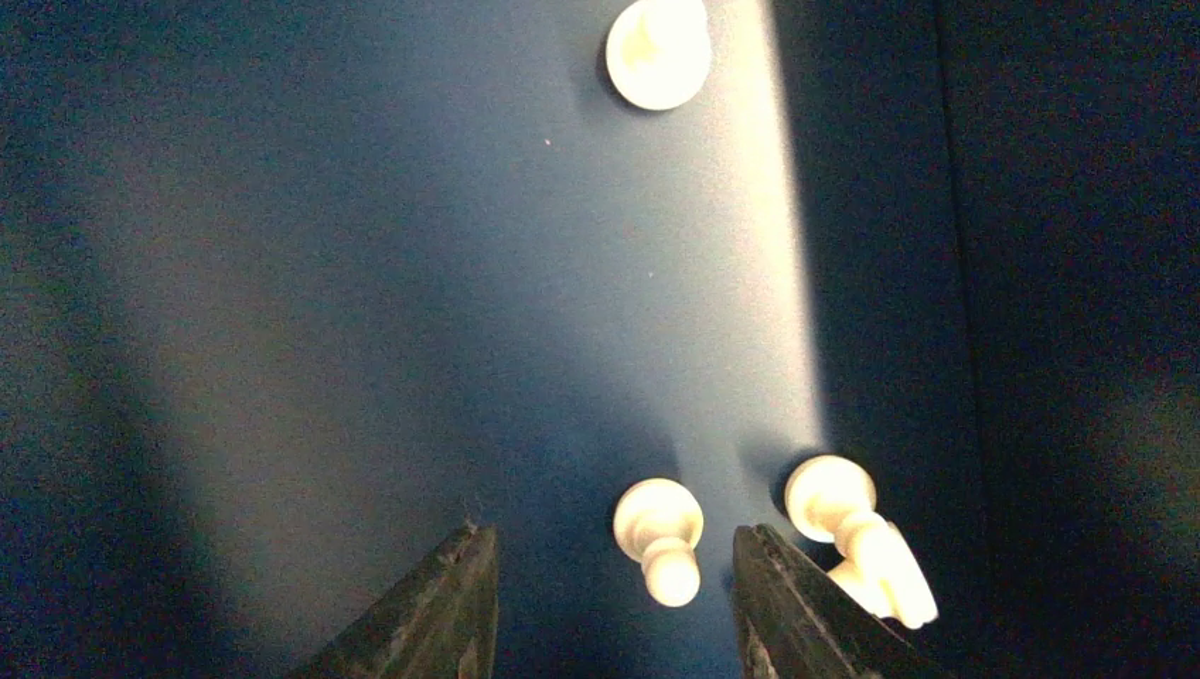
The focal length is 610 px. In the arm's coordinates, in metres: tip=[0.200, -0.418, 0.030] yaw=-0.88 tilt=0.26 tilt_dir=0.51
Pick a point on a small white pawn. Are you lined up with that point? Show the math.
Small white pawn: pixel (660, 517)
Where the gripper would land: (610, 516)
Gap right in the picture ≈ 0.008 m
Gap up in the picture ≈ 0.001 m
Picture right, in the arm's axes = (cos(yaw), sin(yaw)) = (cos(-0.88), sin(-0.88)) = (0.637, -0.771)
Picture up, in the arm's axes = (-sin(yaw), cos(yaw)) = (0.771, 0.637)
Move = gap right × picture right + gap up × picture up = 0.008 × (0.637, -0.771) + 0.001 × (0.771, 0.637) = (0.006, -0.006) m
Goal = tip + move = (0.200, -0.418) + (0.006, -0.006) = (0.206, -0.424) m
Distance to move = √(0.006² + (-0.006)²) = 0.008 m
Lined up (within 0.02 m)? 0.008 < 0.02, so yes
